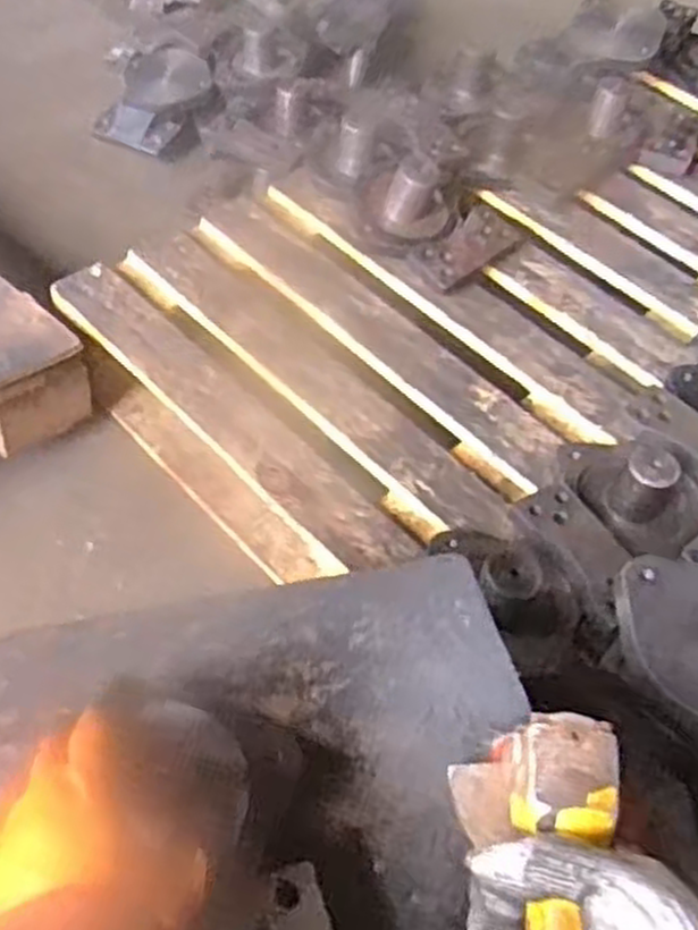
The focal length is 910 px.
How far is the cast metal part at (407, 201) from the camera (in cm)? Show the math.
Edges: (407, 154), (407, 250)
Physical size ≈ 11.8 cm
Size in pixels = 250 - 154 = 96 px
Depth = focal length * physical size / size in pixels = 910 * 11.8 / 96 = 111.9 cm
